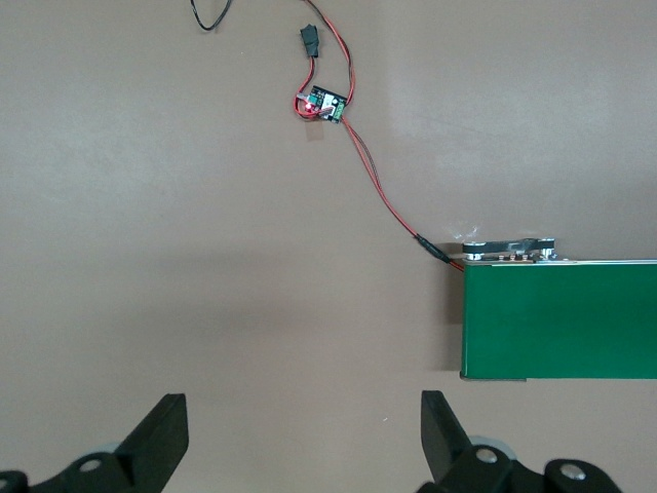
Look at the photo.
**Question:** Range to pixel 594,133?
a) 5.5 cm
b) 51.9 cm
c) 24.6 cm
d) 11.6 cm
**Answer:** b) 51.9 cm

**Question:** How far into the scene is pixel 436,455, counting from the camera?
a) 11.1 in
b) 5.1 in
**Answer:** b) 5.1 in

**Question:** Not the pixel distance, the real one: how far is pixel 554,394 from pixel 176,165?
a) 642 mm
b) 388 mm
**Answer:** a) 642 mm

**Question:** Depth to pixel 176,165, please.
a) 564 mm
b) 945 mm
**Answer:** a) 564 mm

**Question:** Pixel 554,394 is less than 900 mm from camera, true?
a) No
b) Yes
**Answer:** b) Yes

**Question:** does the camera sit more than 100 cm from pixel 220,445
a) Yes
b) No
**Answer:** b) No

